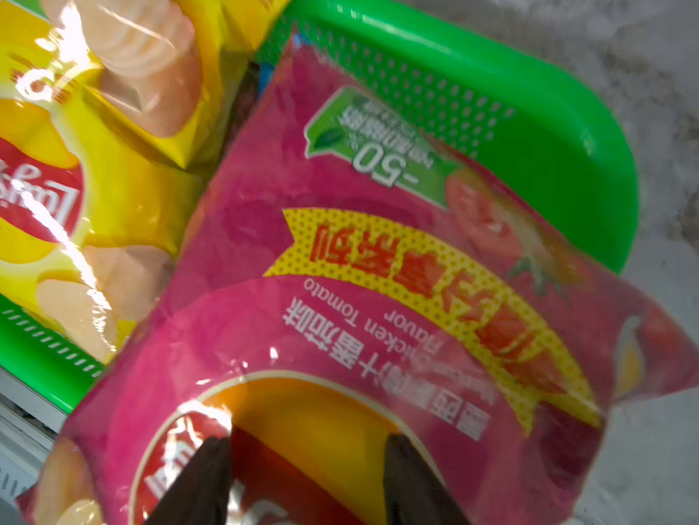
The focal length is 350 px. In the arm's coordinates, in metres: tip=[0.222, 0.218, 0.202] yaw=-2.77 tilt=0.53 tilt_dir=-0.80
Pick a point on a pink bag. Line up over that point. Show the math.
Pink bag: pixel (375, 303)
Spot straight below the gripper: (309, 453)
Gap right in the image ≈ 0.018 m
Gap up in the image ≈ 0.037 m
Image right, in the arm's axes = (cos(yaw), sin(yaw)) = (cos(-2.77), sin(-2.77)) = (-0.932, -0.363)
Image up, in the arm's axes = (-sin(yaw), cos(yaw)) = (0.363, -0.932)
Move = gap right * image right + gap up * image up = 0.018 * (-0.932, -0.363) + 0.037 * (0.363, -0.932) = (-0.003, -0.041) m
Goal = tip + move = (0.222, 0.218) + (-0.003, -0.041) = (0.219, 0.177) m
Distance to move = sqrt((-0.003)^2 + (-0.041)^2) = 0.041 m
Lined up before moving (within 0.02 m)? 0.041 >= 0.02, so no
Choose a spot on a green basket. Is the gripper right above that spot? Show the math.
Green basket: pixel (480, 95)
Spot straight below the gripper: (309, 453)
Gap right in the image ≈ 0.066 m
Gap up in the image ≈ 0.128 m
Image right, in the arm's axes = (cos(yaw), sin(yaw)) = (cos(-2.77), sin(-2.77)) = (-0.932, -0.363)
Image up, in the arm's axes = (-sin(yaw), cos(yaw)) = (0.363, -0.932)
Move = gap right * image right + gap up * image up = 0.066 * (-0.932, -0.363) + 0.128 * (0.363, -0.932) = (-0.015, -0.143) m
Goal = tip + move = (0.222, 0.218) + (-0.015, -0.143) = (0.207, 0.075) m
Distance to move = sqrt((-0.015)^2 + (-0.143)^2) = 0.144 m
Lined up (within 0.02 m)? 0.144 >= 0.02, so no
